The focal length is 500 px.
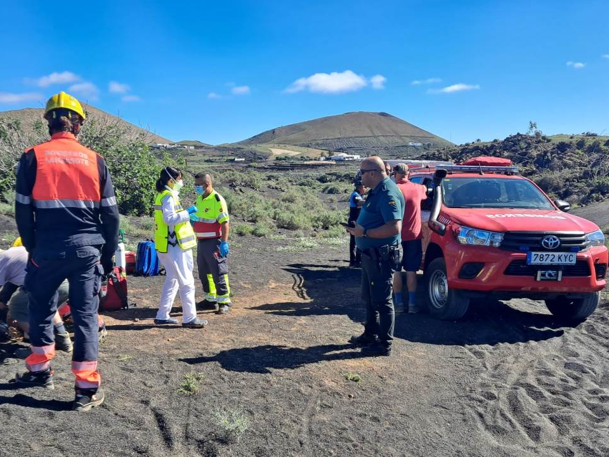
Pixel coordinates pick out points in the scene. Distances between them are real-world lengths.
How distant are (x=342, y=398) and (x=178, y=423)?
139 centimetres

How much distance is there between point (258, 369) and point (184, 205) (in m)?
15.2

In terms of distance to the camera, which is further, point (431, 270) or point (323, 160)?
point (323, 160)

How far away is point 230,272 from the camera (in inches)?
391

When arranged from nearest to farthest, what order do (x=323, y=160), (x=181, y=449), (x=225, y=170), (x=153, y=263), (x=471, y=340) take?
1. (x=181, y=449)
2. (x=471, y=340)
3. (x=153, y=263)
4. (x=225, y=170)
5. (x=323, y=160)

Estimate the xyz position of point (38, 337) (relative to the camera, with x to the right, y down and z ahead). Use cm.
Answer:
(-198, 82, 368)

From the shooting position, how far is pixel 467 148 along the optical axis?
5620cm

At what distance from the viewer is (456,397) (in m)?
4.42

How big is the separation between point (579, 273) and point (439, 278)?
161 cm

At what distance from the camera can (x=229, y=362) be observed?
4867mm

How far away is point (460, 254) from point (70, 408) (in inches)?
176

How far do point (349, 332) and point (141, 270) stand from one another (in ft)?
14.8

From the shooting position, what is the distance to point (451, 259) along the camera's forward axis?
623cm

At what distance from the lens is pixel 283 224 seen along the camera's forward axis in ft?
57.7

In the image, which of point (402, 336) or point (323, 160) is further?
point (323, 160)

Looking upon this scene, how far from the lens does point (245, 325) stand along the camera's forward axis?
6.26m

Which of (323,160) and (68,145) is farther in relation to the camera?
(323,160)

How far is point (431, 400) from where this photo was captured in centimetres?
431

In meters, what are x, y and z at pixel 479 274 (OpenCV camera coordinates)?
(2.06, 0.54, 5.97)

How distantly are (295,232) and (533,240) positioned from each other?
11.2m

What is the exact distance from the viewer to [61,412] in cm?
347

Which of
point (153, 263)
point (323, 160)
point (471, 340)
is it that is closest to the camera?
point (471, 340)

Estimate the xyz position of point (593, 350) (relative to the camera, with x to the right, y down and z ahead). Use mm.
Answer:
(3194, 1345, 5661)
